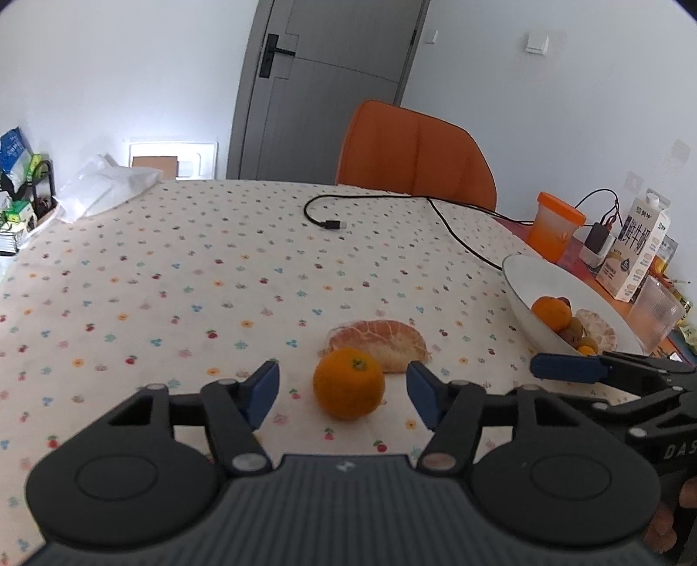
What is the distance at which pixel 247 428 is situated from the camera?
72 mm

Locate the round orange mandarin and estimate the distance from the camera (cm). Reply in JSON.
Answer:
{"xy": [349, 383], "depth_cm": 15.7}

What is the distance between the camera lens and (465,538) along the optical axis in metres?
0.04

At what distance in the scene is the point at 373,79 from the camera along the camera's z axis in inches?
58.78

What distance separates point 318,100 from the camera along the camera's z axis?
1472mm

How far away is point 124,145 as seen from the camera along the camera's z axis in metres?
1.22

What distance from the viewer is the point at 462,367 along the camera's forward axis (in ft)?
0.75

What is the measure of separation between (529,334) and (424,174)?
639 mm

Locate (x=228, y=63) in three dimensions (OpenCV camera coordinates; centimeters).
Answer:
(-55.8, -108.6, 119.6)

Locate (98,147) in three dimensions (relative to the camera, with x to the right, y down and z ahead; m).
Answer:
(-1.237, -0.718, 1.150)

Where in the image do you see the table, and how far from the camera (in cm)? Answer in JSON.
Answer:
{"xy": [174, 270], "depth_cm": 24.1}

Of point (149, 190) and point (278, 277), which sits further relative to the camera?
point (149, 190)

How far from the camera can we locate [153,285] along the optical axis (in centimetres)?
22.0

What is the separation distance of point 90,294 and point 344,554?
0.25 metres

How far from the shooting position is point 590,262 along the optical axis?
595 mm

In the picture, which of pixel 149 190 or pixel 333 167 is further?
pixel 333 167

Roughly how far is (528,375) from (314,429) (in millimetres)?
188

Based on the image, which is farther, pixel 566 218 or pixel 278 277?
pixel 566 218

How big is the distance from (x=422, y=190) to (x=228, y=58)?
3.911ft
